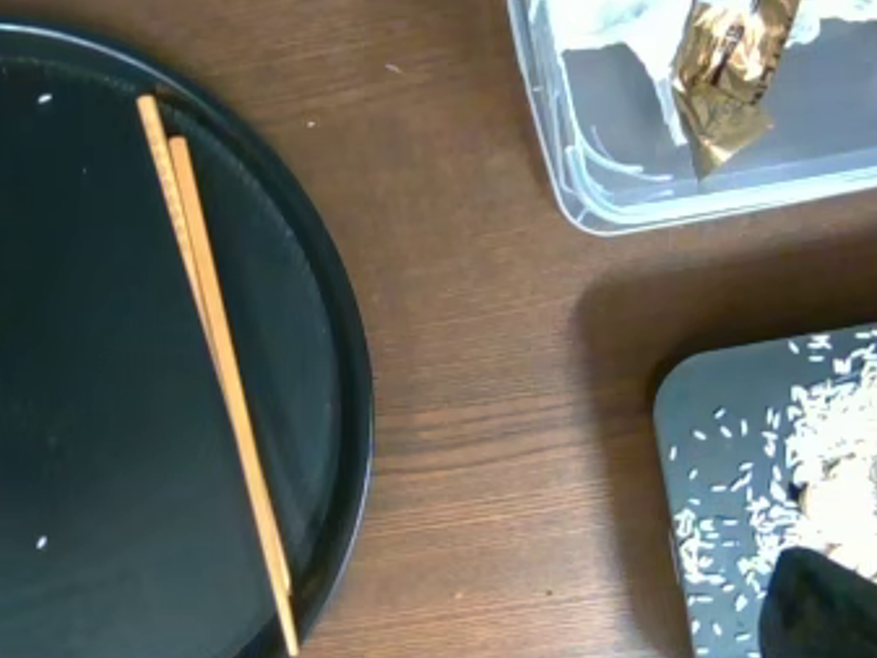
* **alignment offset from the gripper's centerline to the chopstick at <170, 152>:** left: 8.8 cm, then down: 3.7 cm
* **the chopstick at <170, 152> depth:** 38.7 cm
